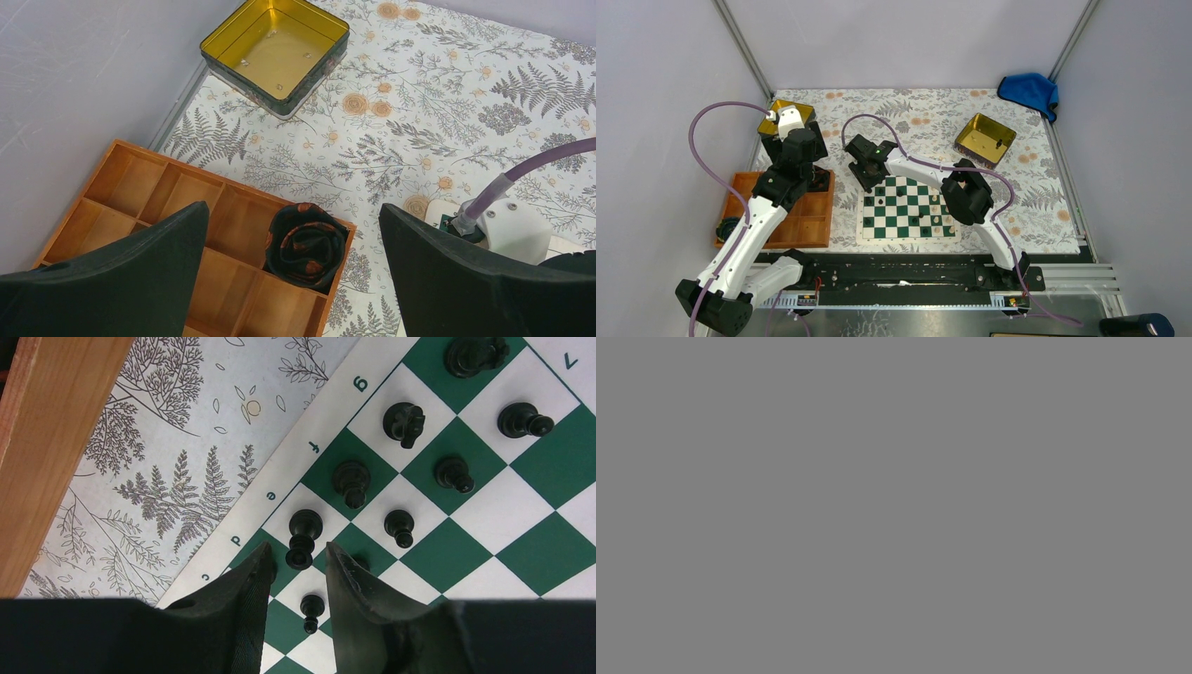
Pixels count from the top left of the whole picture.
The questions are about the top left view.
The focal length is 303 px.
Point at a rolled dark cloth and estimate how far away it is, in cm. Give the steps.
Position in the image: (307, 242)
Edges: (287, 282), (322, 209)
Size in the image = √((322 − 287)² + (282 − 209)²) = 81 px
Real size ≈ 8.6 cm
Depth = focal length × real size ÷ size in the image = 303 × 8.6 ÷ 81 = 32.2 cm
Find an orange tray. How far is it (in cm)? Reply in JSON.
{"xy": [141, 190], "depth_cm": 42.7}
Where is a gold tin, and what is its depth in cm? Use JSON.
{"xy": [309, 88], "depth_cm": 45.9}
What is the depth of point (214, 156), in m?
0.448
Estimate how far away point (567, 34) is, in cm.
49.0
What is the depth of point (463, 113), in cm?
45.4
